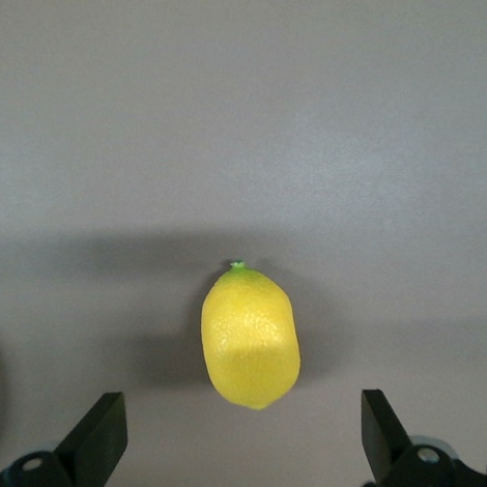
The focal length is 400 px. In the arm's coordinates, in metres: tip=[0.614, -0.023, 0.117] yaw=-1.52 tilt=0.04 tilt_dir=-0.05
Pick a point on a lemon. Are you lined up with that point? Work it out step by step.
Lemon: at (249, 338)
Going straight down, the gripper lands at: (250, 348)
Offset right in the picture ≈ 0.000 m
Offset up in the picture ≈ 0.006 m
Picture right, in the arm's axes = (cos(yaw), sin(yaw)) = (cos(-1.52), sin(-1.52)) = (0.051, -0.999)
Picture up, in the arm's axes = (-sin(yaw), cos(yaw)) = (0.999, 0.051)
Move = offset right · picture right + offset up · picture up = 0.000 · (0.051, -0.999) + 0.006 · (0.999, 0.051) = (0.006, 0.000) m
New position = tip + move = (0.614, -0.023) + (0.006, 0.000) = (0.620, -0.023) m
Length of the move = √(0.006² + 0.000²) = 0.006 m
Lined up (within 0.02 m)? 0.006 < 0.02, so yes
